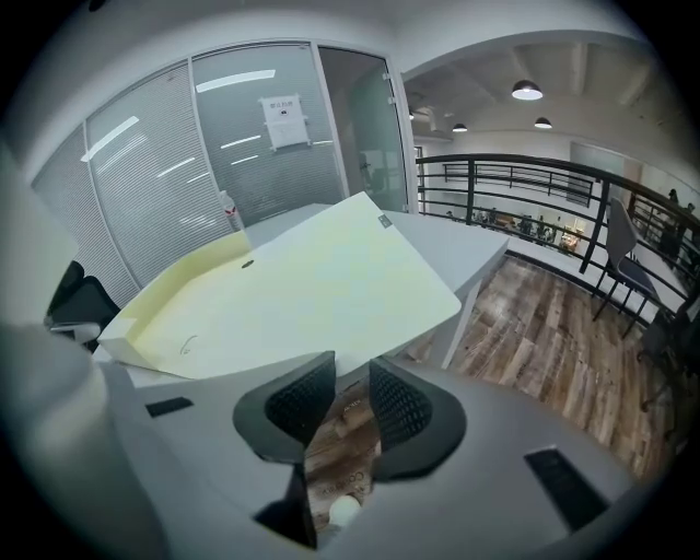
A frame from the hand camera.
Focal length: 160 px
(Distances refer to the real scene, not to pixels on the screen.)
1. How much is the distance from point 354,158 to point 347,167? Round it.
about 0.15m
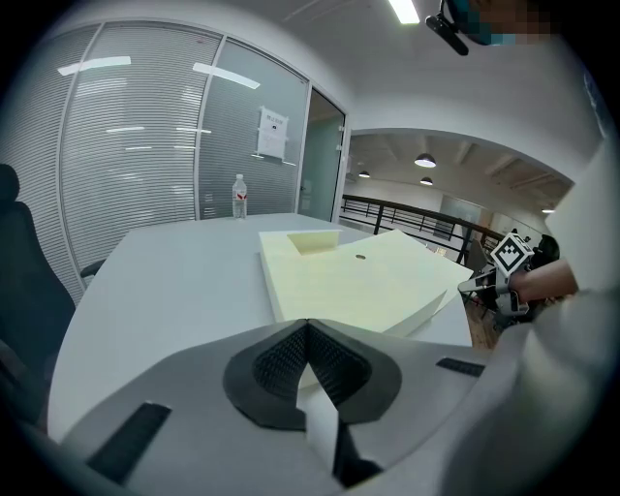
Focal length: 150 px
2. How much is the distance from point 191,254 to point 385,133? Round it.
about 2.76m
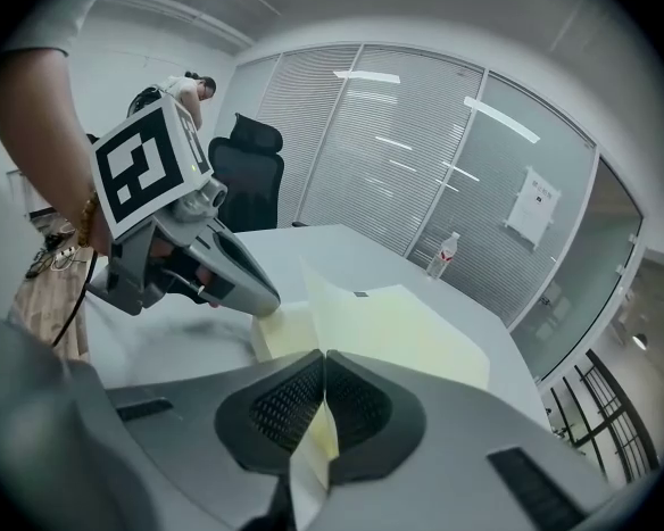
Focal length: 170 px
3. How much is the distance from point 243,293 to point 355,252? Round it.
about 0.51m
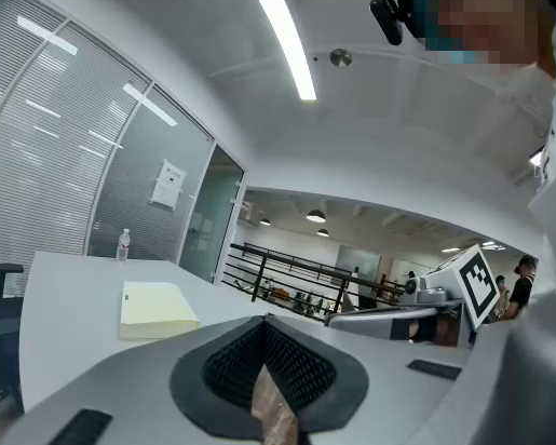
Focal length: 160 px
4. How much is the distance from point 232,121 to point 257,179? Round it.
about 1.07m
